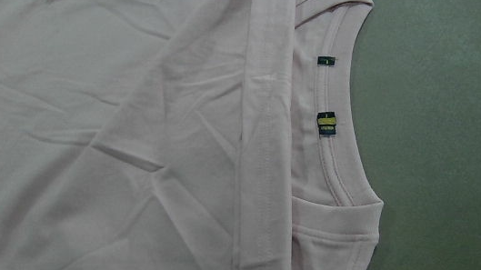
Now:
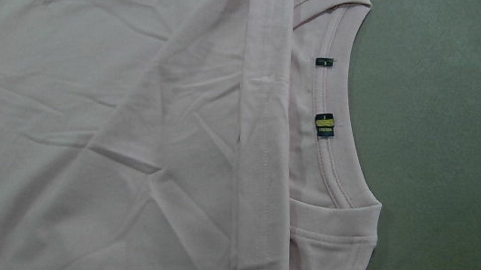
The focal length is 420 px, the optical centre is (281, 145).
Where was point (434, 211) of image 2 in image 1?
[435, 209]
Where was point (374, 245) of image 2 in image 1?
[375, 242]
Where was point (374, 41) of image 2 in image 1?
[375, 40]
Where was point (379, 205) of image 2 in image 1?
[381, 202]
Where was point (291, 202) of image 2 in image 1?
[293, 200]
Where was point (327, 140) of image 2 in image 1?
[329, 138]
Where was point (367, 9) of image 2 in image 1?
[369, 8]
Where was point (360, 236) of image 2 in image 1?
[362, 234]
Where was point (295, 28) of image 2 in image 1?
[296, 27]
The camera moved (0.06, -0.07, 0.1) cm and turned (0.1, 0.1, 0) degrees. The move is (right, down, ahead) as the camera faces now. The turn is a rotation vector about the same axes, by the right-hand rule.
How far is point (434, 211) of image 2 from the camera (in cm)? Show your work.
Match in image 1: (435, 209)
Lens distortion: small
Corrected for the turn = (435, 209) rotated by (-0.1, -0.1, 0) degrees = (434, 210)
Parallax in y = 210 - 211 = -1 px, too small to triangulate
Estimated depth ≈ 24.8 cm
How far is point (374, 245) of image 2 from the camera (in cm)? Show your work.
Match in image 1: (375, 242)
Lens distortion: small
Corrected for the turn = (375, 242) rotated by (-0.1, -0.1, 0) degrees = (374, 243)
Parallax in y = 243 - 245 = -2 px, too small to triangulate
Estimated depth ≈ 24.2 cm
